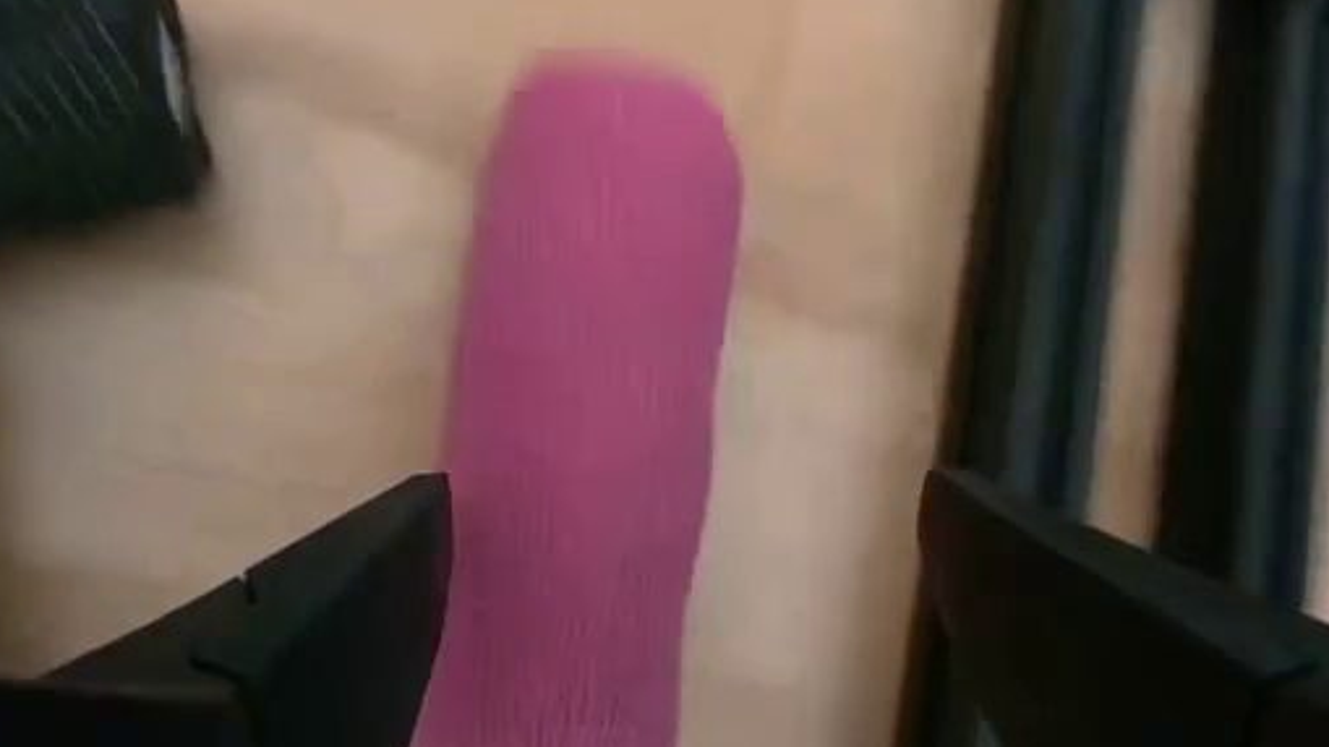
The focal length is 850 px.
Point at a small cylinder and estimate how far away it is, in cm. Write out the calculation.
Pixel: (586, 419)
Endpoints: (446, 431), (711, 462)
Span in the image = sqrt((711 - 446)^2 + (462 - 431)^2) = 267 px
Physical span: about 4.1 cm
Depth = focal length * physical span / span in the image = 850 * 4.1 / 267 = 13.1 cm
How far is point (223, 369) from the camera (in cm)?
12.9
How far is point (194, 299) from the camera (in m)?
0.129
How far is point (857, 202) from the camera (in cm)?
15.4
